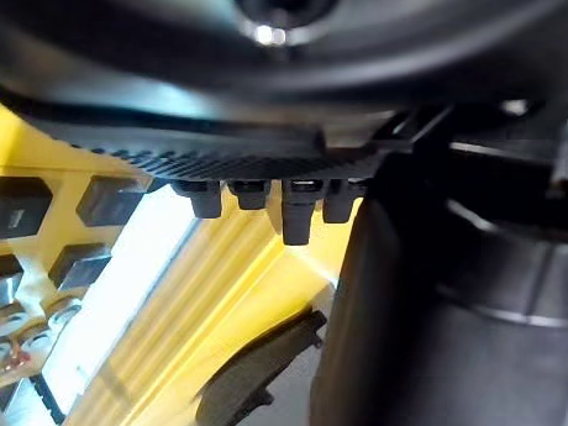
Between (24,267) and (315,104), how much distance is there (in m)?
0.98

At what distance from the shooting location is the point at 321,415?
2.56 inches

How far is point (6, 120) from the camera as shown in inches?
22.94

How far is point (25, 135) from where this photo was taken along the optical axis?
619mm

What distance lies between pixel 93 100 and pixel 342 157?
0.04 m

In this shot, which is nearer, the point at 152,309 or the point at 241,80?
the point at 241,80

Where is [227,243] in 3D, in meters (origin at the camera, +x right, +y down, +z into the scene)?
(-0.033, 0.019, 0.220)

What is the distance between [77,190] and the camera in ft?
2.55

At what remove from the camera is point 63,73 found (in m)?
0.05

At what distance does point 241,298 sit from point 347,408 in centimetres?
19.8

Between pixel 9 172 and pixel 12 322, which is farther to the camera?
pixel 12 322

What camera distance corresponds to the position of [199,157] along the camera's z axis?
0.218ft

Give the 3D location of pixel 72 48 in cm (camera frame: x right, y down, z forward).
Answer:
(-2.5, -1.9, 4.5)

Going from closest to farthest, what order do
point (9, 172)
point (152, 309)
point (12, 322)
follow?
point (152, 309)
point (9, 172)
point (12, 322)

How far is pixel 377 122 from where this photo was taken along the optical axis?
52mm

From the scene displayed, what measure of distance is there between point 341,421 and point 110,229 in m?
1.00

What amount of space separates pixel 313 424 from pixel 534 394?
0.04 metres

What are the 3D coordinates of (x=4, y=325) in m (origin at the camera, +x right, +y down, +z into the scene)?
(-0.721, 0.288, 0.896)

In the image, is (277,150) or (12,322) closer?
(277,150)

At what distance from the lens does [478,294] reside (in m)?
0.04

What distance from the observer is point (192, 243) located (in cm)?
24.6

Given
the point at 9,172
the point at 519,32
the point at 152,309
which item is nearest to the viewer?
the point at 519,32

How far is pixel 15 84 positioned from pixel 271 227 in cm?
15.6
